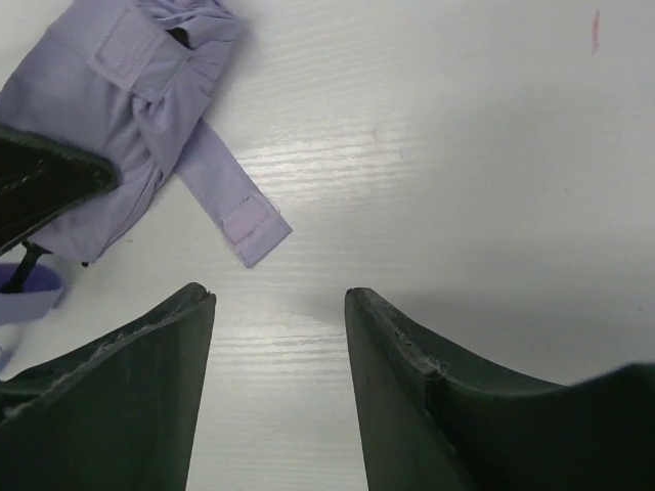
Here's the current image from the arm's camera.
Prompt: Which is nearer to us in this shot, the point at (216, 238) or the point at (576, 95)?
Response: point at (576, 95)

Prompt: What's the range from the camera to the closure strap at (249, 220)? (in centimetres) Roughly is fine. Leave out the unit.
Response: 23

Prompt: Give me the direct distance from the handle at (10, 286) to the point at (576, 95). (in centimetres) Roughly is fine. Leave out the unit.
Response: 29

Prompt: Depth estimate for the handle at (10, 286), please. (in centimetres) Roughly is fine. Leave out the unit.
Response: 22

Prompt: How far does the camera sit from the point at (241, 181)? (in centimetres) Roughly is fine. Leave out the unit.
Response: 23

